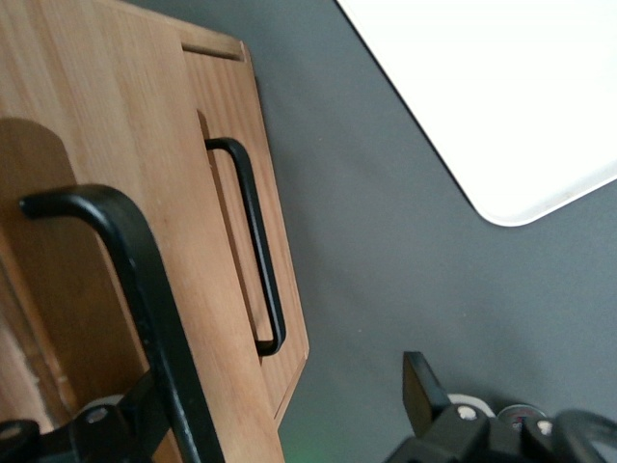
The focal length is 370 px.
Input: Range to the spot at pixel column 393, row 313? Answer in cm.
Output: ~40.4 cm.
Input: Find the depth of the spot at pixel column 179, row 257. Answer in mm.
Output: ~175 mm.
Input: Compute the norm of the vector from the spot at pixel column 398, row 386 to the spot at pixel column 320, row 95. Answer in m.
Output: ~0.335 m.
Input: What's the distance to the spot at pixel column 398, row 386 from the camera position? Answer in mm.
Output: ~435 mm.
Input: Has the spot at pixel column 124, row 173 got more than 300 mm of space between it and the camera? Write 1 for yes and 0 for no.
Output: 0
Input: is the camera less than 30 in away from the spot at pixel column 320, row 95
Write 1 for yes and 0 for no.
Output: 1
